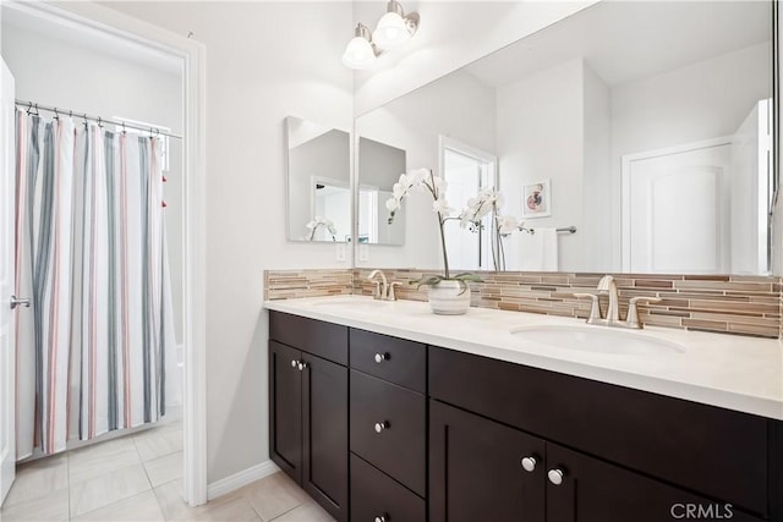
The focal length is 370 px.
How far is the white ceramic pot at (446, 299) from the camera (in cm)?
145.6
